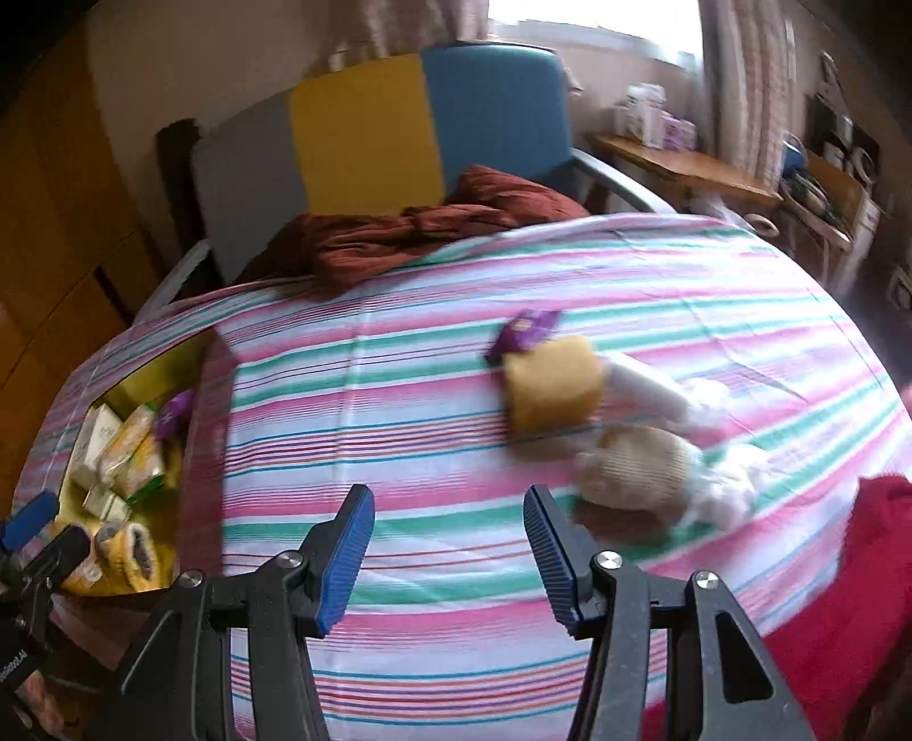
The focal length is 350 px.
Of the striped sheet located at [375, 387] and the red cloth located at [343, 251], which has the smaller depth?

The striped sheet is closest.

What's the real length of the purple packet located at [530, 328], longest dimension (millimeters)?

Probably 74 mm.

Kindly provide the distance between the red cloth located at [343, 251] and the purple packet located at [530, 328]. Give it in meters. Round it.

Estimated: 0.25 m.

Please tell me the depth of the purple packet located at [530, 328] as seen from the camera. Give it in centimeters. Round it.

Close to 26 cm.

